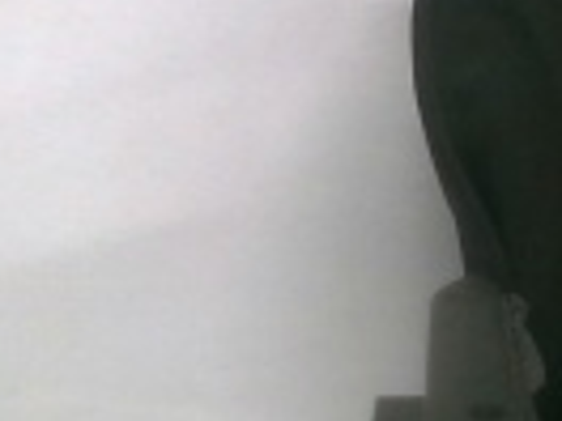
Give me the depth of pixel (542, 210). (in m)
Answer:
About 0.131 m.
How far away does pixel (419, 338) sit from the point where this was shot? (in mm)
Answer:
About 147 mm.
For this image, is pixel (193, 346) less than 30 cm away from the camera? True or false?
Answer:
True.
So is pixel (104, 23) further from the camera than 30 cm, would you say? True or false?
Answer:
False.
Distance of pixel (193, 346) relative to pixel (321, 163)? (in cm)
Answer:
About 3.8 cm.
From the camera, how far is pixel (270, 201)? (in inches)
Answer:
About 6.1 in.
